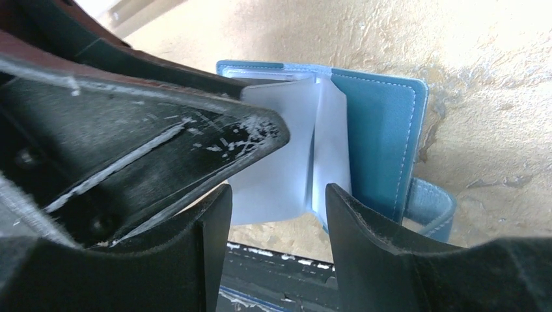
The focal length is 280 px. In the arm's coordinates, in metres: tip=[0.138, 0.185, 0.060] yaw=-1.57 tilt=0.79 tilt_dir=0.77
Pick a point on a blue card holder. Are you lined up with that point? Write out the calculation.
Blue card holder: pixel (386, 97)
Spot straight below the gripper: (285, 184)
Error right in the image: about 0.042 m
Error up in the image: about 0.048 m
Image right, in the arm's axes = (cos(yaw), sin(yaw)) = (cos(-1.57), sin(-1.57)) = (0.001, -1.000)
Image up, in the arm's axes = (-sin(yaw), cos(yaw)) = (1.000, 0.001)
Move = error right * image right + error up * image up = 0.042 * (0.001, -1.000) + 0.048 * (1.000, 0.001) = (0.048, -0.042) m
Goal = tip + move = (0.138, 0.185) + (0.048, -0.042) = (0.186, 0.143) m
Distance to move = sqrt(0.048^2 + (-0.042)^2) = 0.064 m
Lined up (within 0.02 m)? 0.064 >= 0.02, so no
